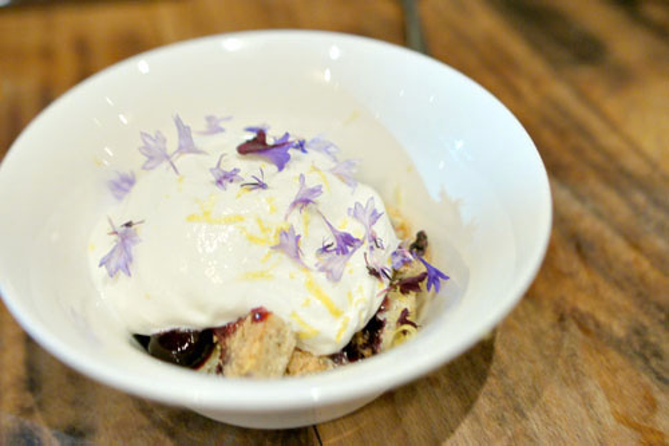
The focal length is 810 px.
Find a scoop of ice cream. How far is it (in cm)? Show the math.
Pixel: (248, 247)
Edge pixels: (92, 244), (395, 247)
Span in pixels = sqrt((395 - 92)^2 + (247 - 244)^2) = 303 px
Physical span: about 8.0 cm
Distance from the camera = focal length * physical span / span in pixels = 810 * 8.0 / 303 = 21.4 cm
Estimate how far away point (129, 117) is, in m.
0.25
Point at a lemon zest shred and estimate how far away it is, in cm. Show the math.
Pixel: (321, 296)
Edge pixels: (305, 272), (339, 316)
Span in pixels = sqrt((339 - 305)^2 + (316 - 272)^2) = 56 px
Physical span: about 1.4 cm
Distance from the camera = focal length * physical span / span in pixels = 810 * 1.4 / 56 = 20.2 cm
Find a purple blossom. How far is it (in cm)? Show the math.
Pixel: (121, 249)
Edge pixels: (111, 276), (130, 221)
Span in pixels = sqrt((130 - 111)^2 + (276 - 221)^2) = 58 px
Physical span: about 1.6 cm
Distance from the camera = focal length * physical span / span in pixels = 810 * 1.6 / 58 = 22.3 cm
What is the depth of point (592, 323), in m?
0.24
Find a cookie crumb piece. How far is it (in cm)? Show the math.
Pixel: (258, 348)
Edge pixels: (222, 364), (293, 332)
Span in pixels = sqrt((293 - 222)^2 + (364 - 332)^2) = 78 px
Physical span: about 1.9 cm
Distance from the camera = focal length * physical span / span in pixels = 810 * 1.9 / 78 = 19.7 cm
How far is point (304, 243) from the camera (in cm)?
21.6
